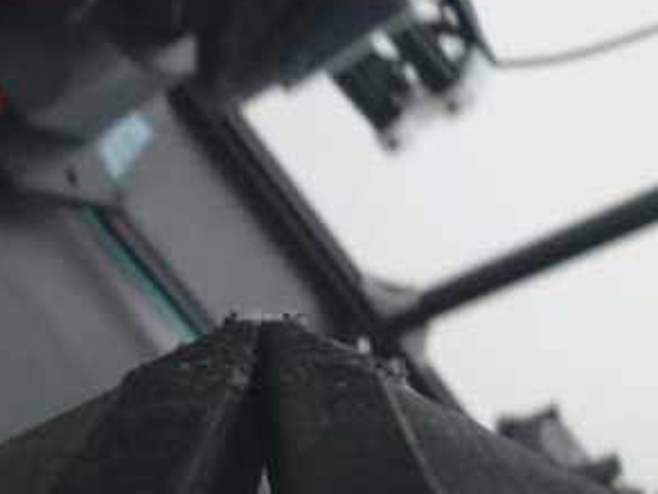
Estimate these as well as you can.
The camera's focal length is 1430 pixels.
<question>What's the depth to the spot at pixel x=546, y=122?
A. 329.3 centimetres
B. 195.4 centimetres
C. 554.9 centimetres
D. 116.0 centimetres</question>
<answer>B</answer>
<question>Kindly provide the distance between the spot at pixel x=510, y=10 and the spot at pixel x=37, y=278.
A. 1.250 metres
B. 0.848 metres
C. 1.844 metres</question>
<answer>A</answer>
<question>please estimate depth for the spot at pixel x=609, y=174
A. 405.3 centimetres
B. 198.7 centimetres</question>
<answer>B</answer>
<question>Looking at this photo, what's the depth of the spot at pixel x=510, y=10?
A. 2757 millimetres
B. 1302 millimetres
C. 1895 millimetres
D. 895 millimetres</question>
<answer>C</answer>
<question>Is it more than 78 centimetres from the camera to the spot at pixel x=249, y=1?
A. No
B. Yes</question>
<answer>A</answer>
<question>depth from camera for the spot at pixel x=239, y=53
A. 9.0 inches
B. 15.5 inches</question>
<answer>B</answer>
